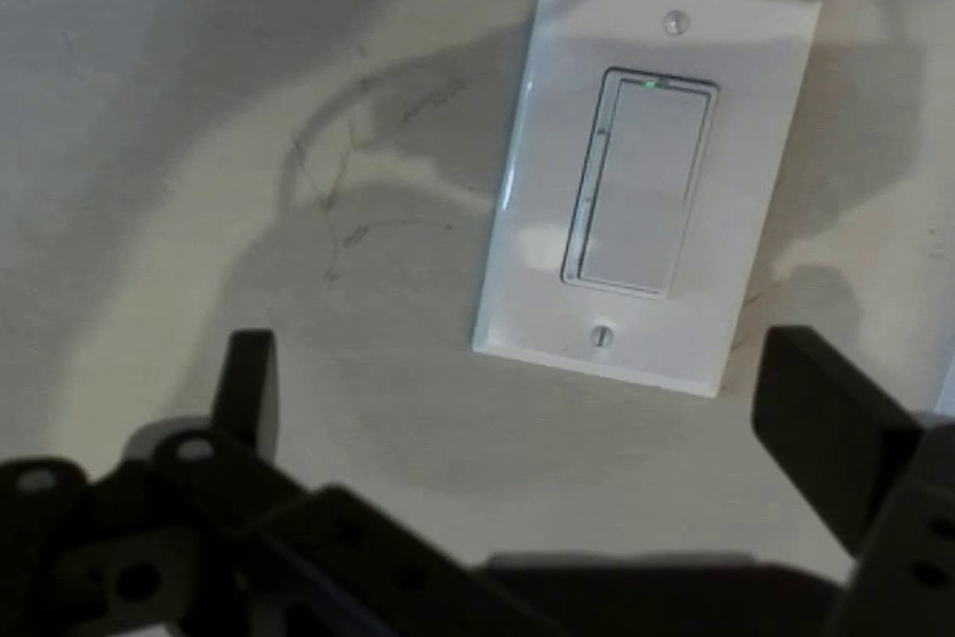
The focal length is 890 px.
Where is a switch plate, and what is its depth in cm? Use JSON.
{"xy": [634, 197], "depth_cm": 27.1}
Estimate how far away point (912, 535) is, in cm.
9.2
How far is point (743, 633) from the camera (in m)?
0.087
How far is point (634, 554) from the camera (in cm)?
30.4
